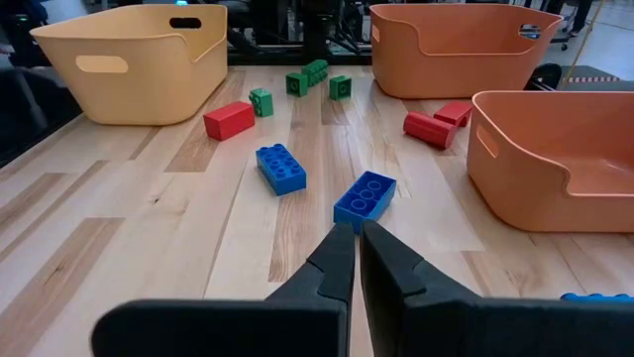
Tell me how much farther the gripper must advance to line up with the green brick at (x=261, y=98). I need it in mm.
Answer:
372 mm
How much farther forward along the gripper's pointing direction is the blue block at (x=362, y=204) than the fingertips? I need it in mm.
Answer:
160 mm
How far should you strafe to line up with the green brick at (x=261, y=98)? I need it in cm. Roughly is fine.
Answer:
left by 10 cm
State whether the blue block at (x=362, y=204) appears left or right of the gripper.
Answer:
right
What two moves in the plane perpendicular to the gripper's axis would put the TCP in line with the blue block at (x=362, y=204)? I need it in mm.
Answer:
right by 25 mm and down by 63 mm
